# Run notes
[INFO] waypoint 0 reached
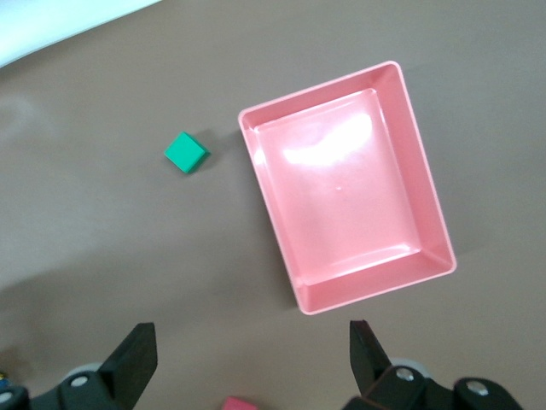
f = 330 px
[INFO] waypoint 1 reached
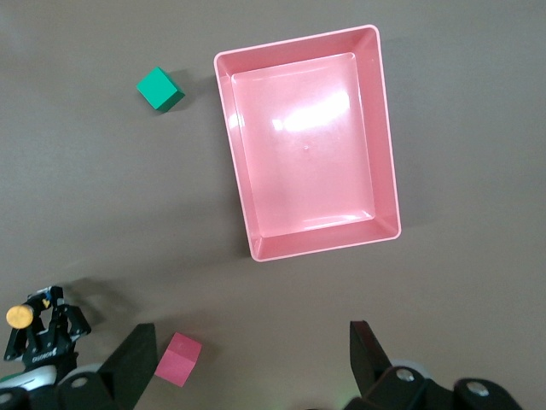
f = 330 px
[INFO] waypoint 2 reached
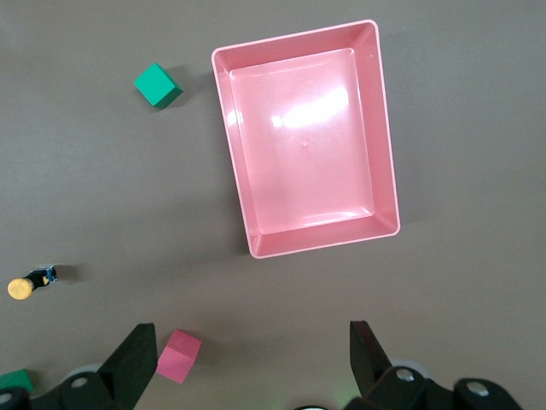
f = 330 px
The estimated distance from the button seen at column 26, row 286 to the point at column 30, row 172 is 20.9 cm.
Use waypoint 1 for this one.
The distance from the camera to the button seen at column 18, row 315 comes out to 49.6 cm.
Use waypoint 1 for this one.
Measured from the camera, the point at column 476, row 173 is 60.3 cm away.
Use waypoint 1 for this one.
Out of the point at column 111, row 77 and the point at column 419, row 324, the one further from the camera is the point at column 419, row 324.
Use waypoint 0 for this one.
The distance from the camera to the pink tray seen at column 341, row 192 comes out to 58.0 cm.
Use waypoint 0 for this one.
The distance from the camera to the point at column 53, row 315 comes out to 62.5 cm.
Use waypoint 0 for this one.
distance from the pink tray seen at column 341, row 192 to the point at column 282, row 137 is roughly 14.0 cm
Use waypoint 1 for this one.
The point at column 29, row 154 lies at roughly 59.7 cm from the camera.
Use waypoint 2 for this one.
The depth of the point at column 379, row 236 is 52.6 cm.
